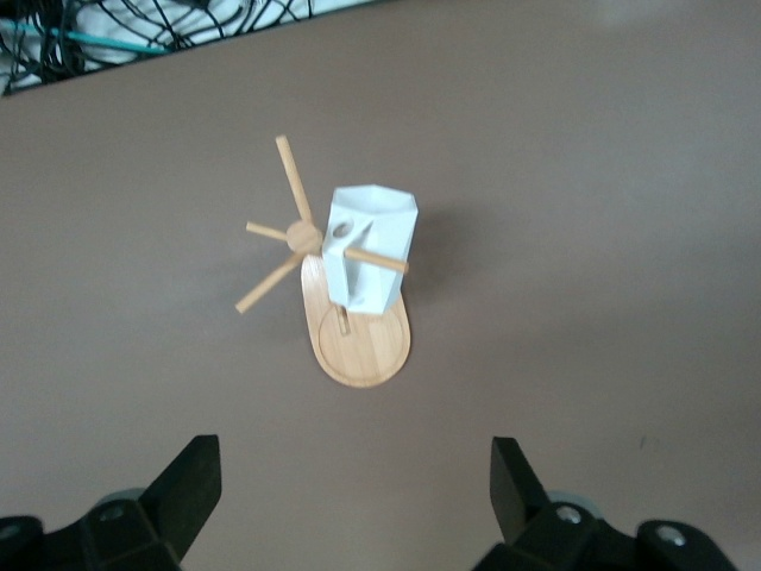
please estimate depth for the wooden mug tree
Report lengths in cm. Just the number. 64.6
